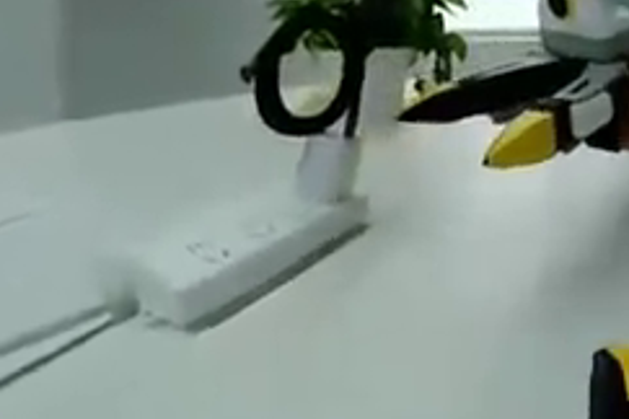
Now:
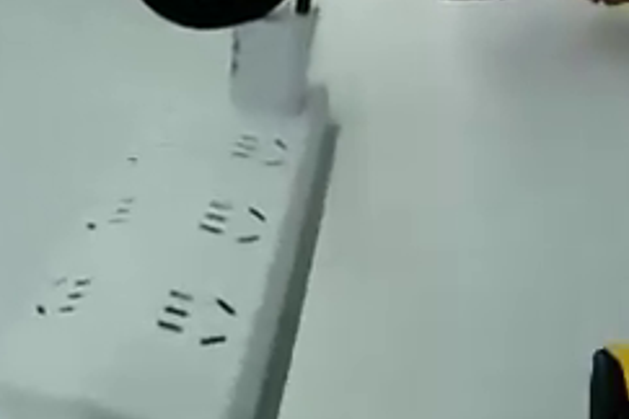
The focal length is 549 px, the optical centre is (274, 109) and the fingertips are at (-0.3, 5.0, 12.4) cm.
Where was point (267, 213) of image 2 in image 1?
[251, 242]
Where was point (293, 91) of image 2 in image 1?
[332, 189]
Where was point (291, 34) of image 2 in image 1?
[338, 149]
